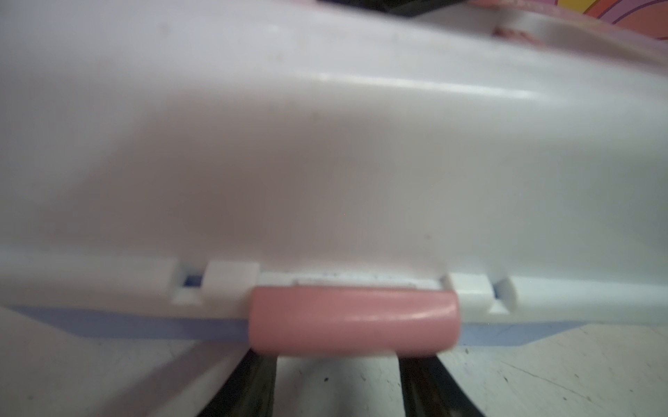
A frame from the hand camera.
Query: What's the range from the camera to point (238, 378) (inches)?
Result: It's roughly 2.7in from the lens.
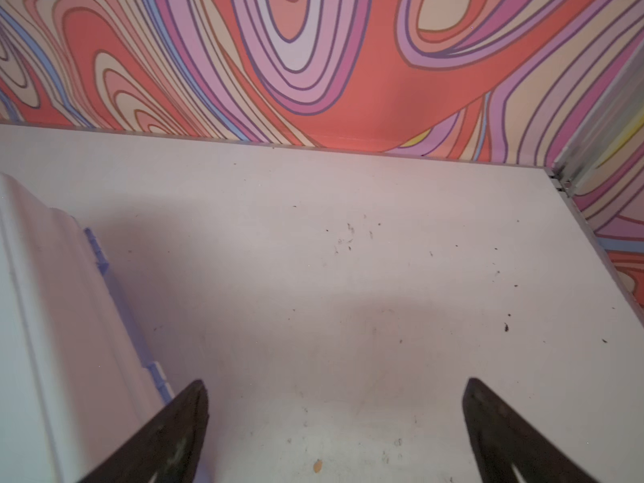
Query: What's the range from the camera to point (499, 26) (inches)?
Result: It's roughly 13.2in from the lens.
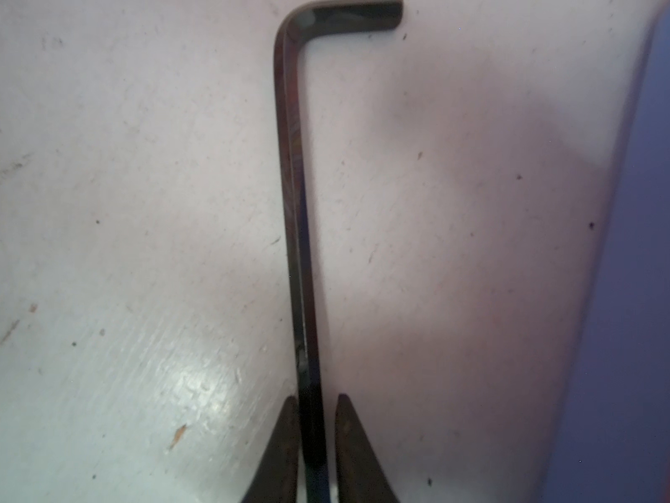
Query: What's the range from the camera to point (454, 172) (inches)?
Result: It's roughly 4.1in from the lens.
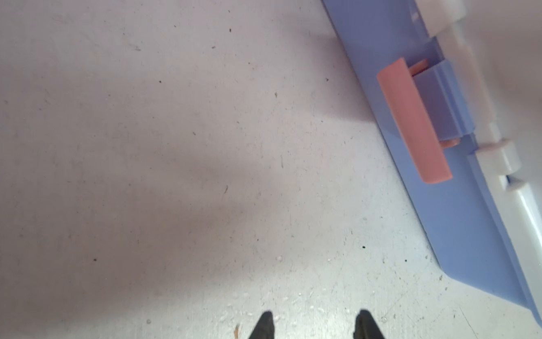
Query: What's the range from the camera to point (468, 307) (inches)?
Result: It's roughly 7.4in from the lens.
